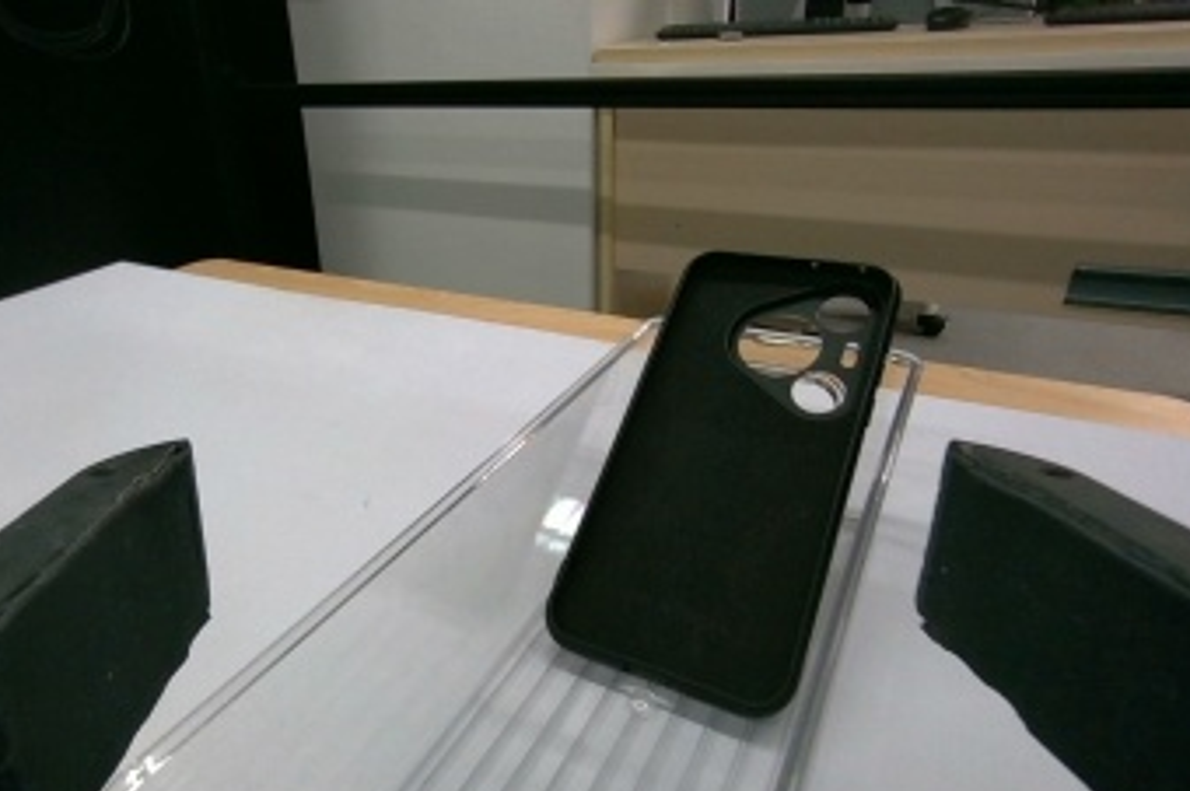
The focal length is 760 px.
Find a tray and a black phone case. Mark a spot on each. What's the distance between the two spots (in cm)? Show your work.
Tray: at (414, 726), depth ≈ 20.9 cm
Black phone case: at (687, 589), depth ≈ 23.7 cm
Gap across the image ≈ 8.8 cm
Depth gap = 23.7 − 20.9 = 2.8 cm
Straight-line distance = √(gap across the image² + depth gap²) = √(8.8² + 2.8²) = 9.2 cm
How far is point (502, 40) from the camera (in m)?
1.437
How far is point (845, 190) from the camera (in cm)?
130.1
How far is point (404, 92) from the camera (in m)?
1.293
